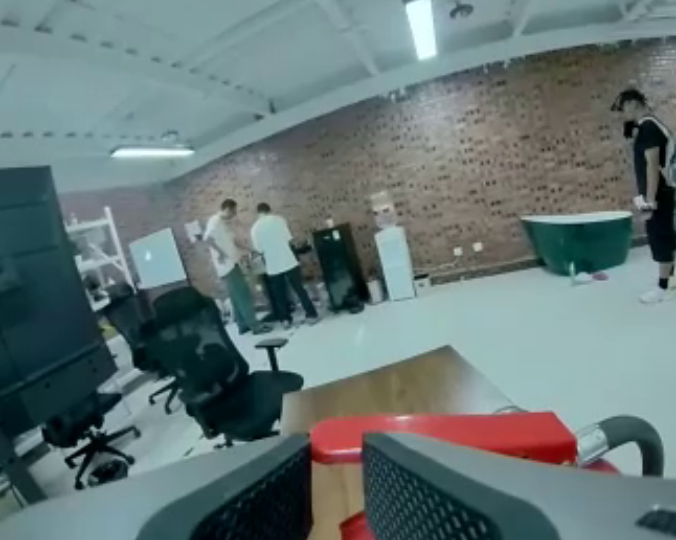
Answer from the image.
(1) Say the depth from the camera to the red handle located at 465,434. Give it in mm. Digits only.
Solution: 121
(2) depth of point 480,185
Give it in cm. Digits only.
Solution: 348.2
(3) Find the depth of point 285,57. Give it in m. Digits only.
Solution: 2.899
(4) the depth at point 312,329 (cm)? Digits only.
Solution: 361.7
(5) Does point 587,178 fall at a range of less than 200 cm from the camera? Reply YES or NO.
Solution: NO
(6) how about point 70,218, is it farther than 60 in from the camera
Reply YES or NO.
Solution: YES
